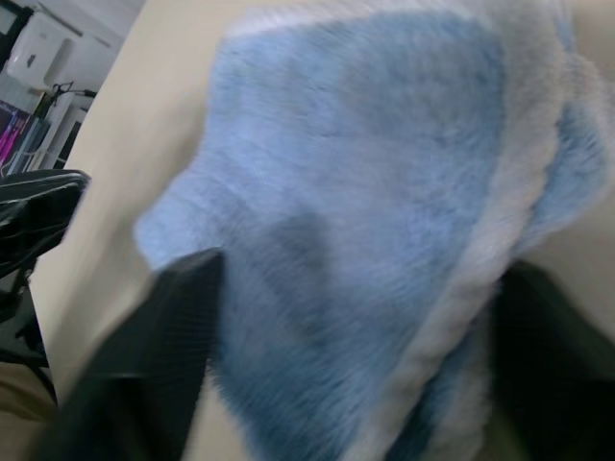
Ranking point [432, 429] and point [349, 165] by depth, the farther comes out as point [349, 165].
The range from the camera to point [268, 95] is one hundred twenty-three millimetres.
In this image, the depth of point [405, 389] is roughly seventy-one millimetres.
